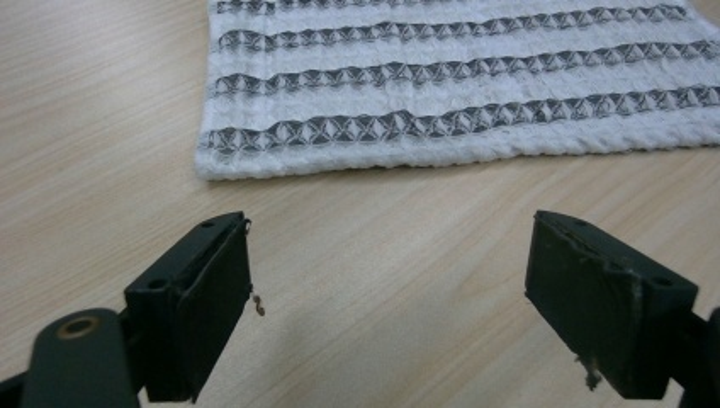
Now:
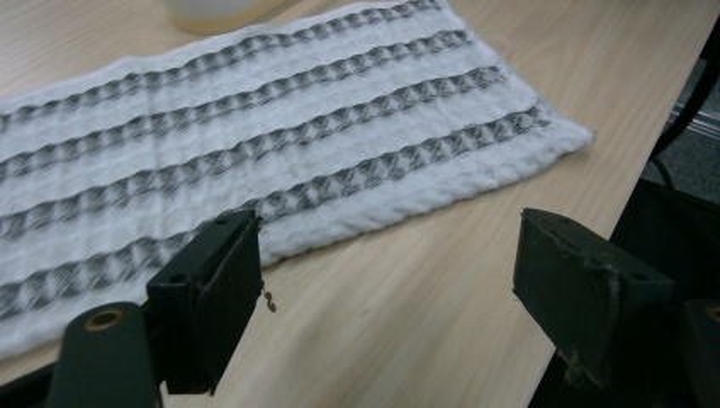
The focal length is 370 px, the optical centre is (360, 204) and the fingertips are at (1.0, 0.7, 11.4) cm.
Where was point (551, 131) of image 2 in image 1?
out of view
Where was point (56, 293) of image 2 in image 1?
[334, 135]
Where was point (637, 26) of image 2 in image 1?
out of view
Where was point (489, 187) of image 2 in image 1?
[714, 141]
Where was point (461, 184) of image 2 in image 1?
[689, 131]
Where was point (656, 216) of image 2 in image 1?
out of view
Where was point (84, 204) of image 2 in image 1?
[345, 78]
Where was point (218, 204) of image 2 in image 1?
[461, 102]
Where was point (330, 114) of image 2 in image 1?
[555, 54]
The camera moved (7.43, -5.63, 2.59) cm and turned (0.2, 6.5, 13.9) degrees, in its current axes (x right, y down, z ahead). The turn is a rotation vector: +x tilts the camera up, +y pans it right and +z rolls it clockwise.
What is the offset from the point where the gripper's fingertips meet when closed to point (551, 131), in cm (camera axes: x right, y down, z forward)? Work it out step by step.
Match in image 1: out of view, so can't triangulate
Depth ≈ 16.7 cm
Right of the camera = (x - centre x) × depth / focal length = (551 - 360) × 16.7 / 370 = 8.6 cm
Down from the camera = (y - centre y) × depth / focal length = (131 - 204) × 16.7 / 370 = -3.3 cm
Offset = (right, down, depth) - fingertips = (8.6, -3.3, 16.7) - (1.0, 0.7, 11.4) = (7.6, -4.0, 5.3) cm
Would the fingertips close on that exact spot? no
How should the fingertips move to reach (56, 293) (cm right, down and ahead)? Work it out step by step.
Match in image 1: (334, 135)
Lens distortion: small
Corrected for the turn = (334, 135) rotated by (-0.2, -6.5, -13.9) degrees = (276, 149)
Shift in x = 276 - 56 = 220 px
Pixels from centre = 276 - 360 = -84 px
Depth = (focal length × move right - pixels from centre × move ahead) / shift = (370 × 7.43 - (-84) × 2.59) / 220 = (2749.1 - (-217.56)) / 220 = 2966.66 / 220 = 13.5 cm
Right of the camera = (x - centre x) × depth / focal length = (56 - 360) × 13.5 / 370 = -11.1 cm
Down from the camera = (y - centre y) × depth / focal length = (293 - 204) × 13.5 / 370 = 3.2 cm
Offset = (right, down, depth) - fingertips = (-11.1, 3.2, 13.5) - (1.0, 0.7, 11.4) = (-12.1, 2.5, 2.1) cm
Would the fingertips close on that exact spot? no
